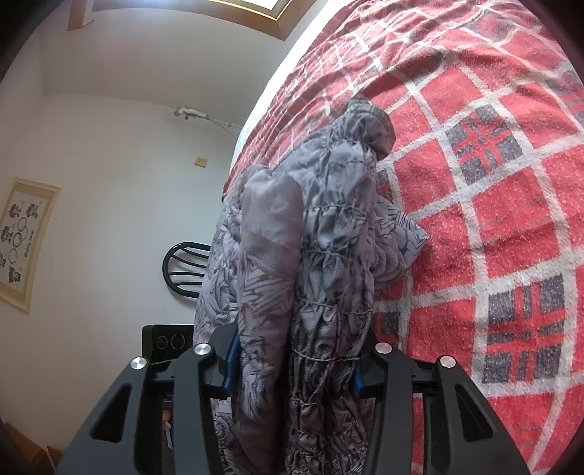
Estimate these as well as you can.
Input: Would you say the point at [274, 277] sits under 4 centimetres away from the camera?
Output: No
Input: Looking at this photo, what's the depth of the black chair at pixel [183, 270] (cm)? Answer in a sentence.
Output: I'd estimate 126.7 centimetres.
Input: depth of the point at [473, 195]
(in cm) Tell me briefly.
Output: 8.5 centimetres from the camera.
